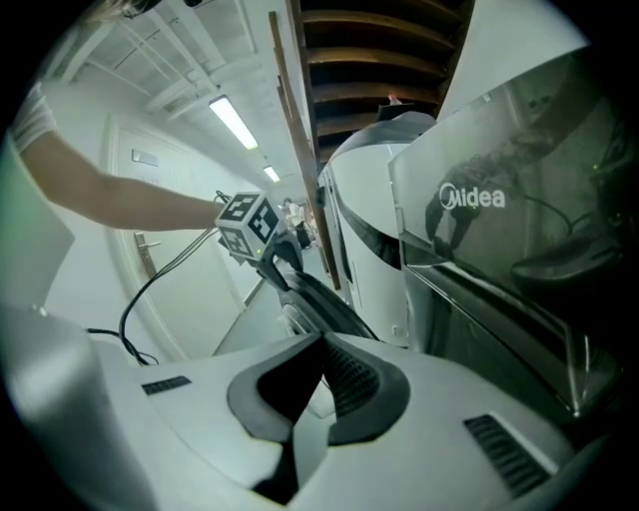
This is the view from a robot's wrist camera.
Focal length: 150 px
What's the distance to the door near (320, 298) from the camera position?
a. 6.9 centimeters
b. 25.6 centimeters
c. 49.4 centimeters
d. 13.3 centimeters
b
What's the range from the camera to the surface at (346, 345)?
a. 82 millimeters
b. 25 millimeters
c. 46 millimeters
a
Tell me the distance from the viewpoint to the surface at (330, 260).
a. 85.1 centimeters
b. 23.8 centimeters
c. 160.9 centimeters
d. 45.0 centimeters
c
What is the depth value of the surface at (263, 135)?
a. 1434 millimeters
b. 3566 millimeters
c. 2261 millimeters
c
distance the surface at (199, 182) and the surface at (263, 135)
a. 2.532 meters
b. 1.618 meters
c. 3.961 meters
b
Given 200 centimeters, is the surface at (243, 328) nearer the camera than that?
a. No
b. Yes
b
